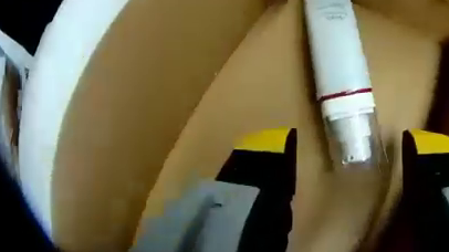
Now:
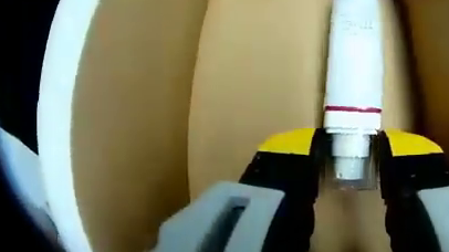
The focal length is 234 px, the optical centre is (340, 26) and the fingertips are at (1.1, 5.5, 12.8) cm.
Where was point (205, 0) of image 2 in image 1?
[224, 58]
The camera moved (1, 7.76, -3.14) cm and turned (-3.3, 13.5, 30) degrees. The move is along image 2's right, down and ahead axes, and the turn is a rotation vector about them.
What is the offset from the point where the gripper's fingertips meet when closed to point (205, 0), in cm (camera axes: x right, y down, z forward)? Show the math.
Match in image 1: (224, 58)
Lens distortion: too large to triangulate
Estimated depth: about 15.7 cm
Right of the camera: about -10.4 cm
Down from the camera: about -2.0 cm
From the fingertips = (right, down, depth) - fingertips = (-10.4, -2.0, 15.7) - (1.1, 5.5, 12.8) = (-11.5, -7.5, 2.9) cm
If I closed now, would that point be between the fingertips? no
